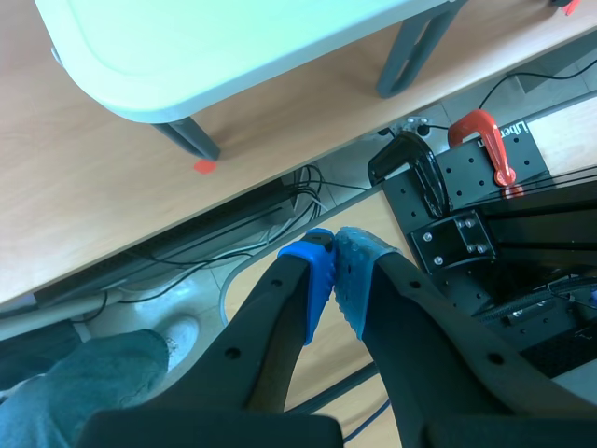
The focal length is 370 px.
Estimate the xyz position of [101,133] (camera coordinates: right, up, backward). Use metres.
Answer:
(-0.252, 0.124, -0.457)

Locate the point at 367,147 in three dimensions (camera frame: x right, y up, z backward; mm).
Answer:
(206, 260, -1136)

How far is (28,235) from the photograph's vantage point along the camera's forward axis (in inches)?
17.82

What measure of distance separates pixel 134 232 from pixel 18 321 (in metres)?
0.458

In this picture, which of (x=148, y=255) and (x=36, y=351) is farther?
(x=36, y=351)

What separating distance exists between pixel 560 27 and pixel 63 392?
96.7 cm

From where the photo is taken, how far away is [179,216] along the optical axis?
1.498 feet

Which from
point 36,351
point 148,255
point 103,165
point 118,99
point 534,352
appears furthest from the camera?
point 36,351

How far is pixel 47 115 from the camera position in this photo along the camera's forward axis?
1.502ft

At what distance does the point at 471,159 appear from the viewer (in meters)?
0.434

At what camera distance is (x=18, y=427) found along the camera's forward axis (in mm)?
616

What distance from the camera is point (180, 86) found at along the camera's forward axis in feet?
0.763

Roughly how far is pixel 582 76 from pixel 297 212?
100.9 centimetres

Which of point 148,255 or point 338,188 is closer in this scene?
point 148,255

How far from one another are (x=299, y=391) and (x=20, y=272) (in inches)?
14.77

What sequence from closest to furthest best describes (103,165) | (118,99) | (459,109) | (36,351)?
(118,99) < (103,165) < (36,351) < (459,109)

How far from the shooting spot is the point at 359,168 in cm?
113.5

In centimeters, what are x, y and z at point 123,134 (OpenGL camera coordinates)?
(-22.3, 12.2, -45.8)

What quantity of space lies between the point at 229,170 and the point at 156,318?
84.8cm

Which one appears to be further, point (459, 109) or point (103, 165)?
point (459, 109)

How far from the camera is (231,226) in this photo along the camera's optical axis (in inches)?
25.34

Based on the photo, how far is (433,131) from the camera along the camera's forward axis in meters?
1.121

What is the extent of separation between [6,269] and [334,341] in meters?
0.415
